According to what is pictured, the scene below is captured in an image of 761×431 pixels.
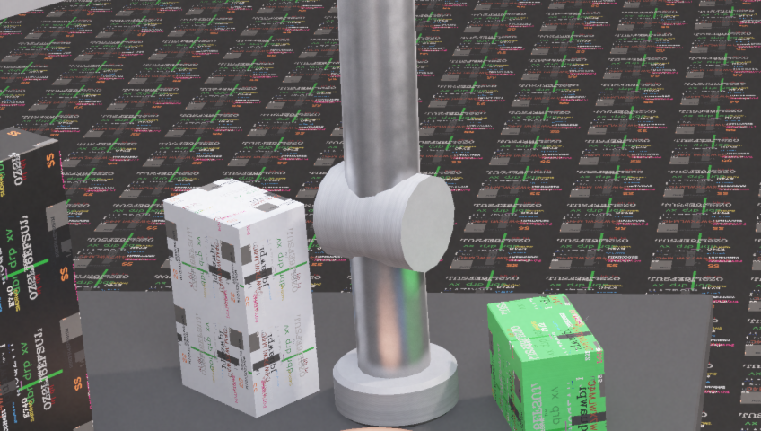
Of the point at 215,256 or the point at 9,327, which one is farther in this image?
the point at 215,256

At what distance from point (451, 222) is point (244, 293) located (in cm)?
16.9

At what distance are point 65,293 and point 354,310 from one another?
0.257 m

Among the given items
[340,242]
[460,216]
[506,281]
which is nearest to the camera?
[340,242]

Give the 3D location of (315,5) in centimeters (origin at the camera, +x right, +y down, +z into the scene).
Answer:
(-13.9, -44.7, 529.1)

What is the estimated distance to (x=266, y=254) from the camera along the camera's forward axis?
1.921 meters

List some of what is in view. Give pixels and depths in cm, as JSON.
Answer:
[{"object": "box", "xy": [242, 295], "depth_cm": 191.8}]

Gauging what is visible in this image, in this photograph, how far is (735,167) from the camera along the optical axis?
4203 millimetres

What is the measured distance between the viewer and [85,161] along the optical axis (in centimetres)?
445.9

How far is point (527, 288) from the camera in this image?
12.385ft

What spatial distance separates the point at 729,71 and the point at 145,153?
1116 millimetres

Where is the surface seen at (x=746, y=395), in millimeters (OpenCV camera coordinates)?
(498, 245, 3377)

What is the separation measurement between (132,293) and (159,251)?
1.813m

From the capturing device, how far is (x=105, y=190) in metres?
4.307

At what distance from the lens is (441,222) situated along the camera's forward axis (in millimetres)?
1900

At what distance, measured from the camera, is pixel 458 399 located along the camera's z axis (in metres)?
1.951

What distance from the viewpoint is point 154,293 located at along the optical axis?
2.209 metres
